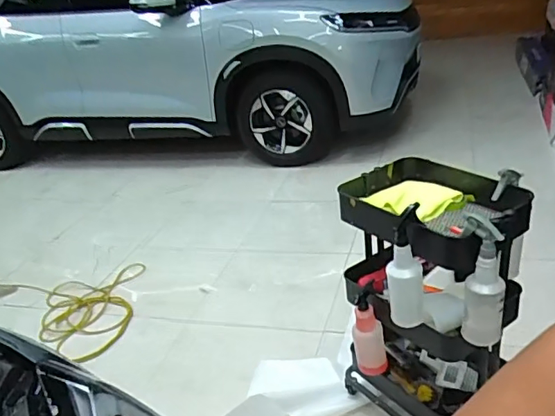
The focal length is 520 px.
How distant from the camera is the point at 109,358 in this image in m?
1.819

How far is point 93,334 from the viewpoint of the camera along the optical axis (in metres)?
2.218

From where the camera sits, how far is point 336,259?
251.8cm

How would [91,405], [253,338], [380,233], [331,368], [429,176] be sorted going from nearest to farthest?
[91,405] → [380,233] → [429,176] → [331,368] → [253,338]

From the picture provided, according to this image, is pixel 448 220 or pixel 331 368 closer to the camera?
pixel 448 220

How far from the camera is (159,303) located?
2.217 meters

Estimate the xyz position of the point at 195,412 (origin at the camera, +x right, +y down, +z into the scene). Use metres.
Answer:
(-0.260, 0.647, 1.611)

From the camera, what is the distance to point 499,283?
3.585 ft

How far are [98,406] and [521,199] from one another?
1089 millimetres

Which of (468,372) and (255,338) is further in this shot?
(255,338)

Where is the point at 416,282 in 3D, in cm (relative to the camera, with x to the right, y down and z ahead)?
(32.3, 17.2, 119.7)

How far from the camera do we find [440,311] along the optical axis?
1.319m

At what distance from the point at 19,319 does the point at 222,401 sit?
120.6cm

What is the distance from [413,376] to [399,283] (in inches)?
21.92

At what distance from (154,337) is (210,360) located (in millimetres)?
323

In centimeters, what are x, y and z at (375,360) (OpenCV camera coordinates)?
(27.3, 42.5, 142.8)

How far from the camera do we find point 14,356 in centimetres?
59.7

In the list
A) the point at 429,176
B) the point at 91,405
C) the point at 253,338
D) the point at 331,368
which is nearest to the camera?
the point at 91,405

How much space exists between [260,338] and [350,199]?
2.976 feet

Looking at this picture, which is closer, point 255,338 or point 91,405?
point 91,405

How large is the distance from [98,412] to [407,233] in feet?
2.590

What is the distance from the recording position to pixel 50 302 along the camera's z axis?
241.3 centimetres

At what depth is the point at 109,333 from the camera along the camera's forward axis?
2.225 m
